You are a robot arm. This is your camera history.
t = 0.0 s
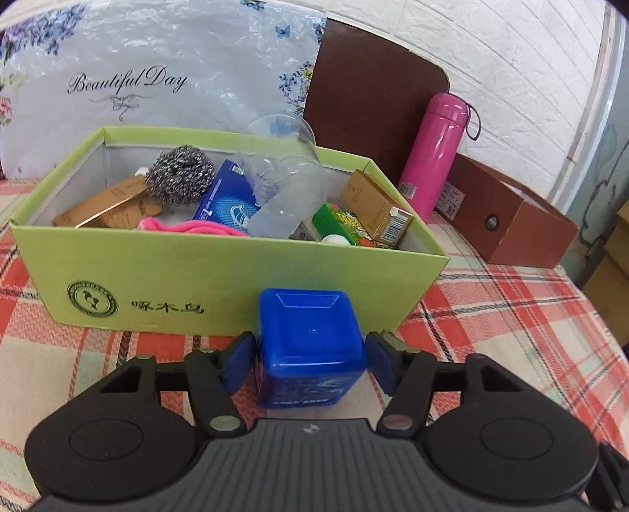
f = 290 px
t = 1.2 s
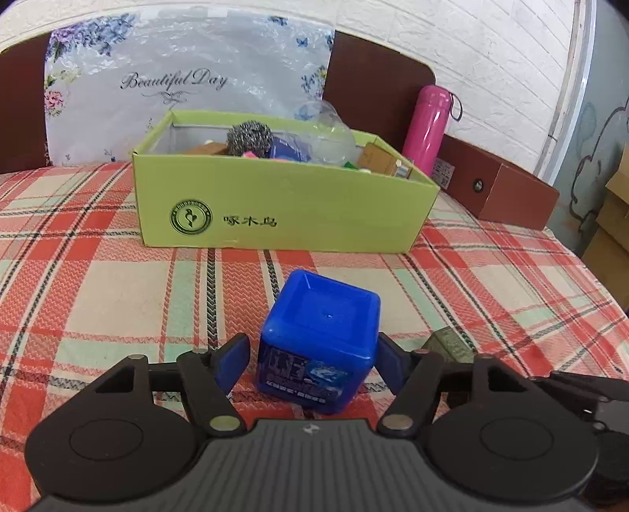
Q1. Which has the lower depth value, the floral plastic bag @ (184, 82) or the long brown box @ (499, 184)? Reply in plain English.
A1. It's the floral plastic bag.

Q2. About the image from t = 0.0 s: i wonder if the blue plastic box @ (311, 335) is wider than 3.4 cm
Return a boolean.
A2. True

